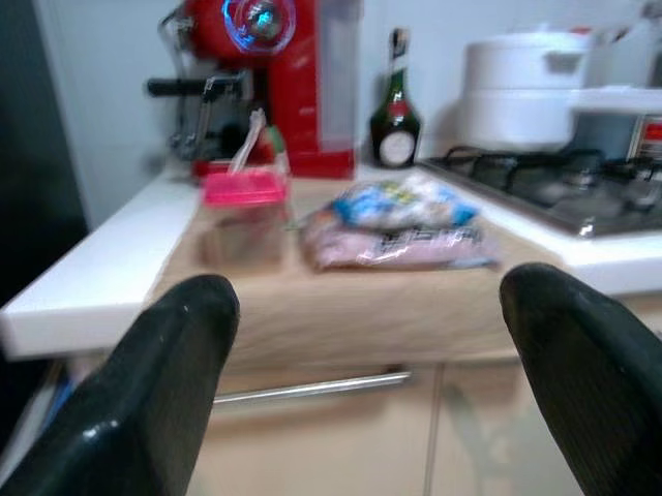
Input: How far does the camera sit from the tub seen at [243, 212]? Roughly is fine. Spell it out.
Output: three hundred eighteen millimetres
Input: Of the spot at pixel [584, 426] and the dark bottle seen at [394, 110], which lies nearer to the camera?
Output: the spot at pixel [584, 426]
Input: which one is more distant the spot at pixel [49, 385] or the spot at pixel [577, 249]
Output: the spot at pixel [577, 249]
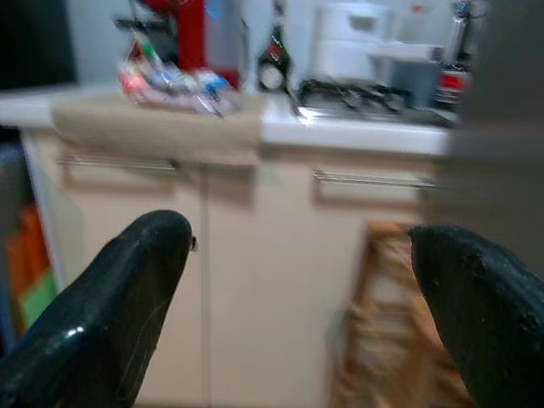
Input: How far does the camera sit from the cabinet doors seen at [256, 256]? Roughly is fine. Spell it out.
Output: six hundred forty-nine millimetres
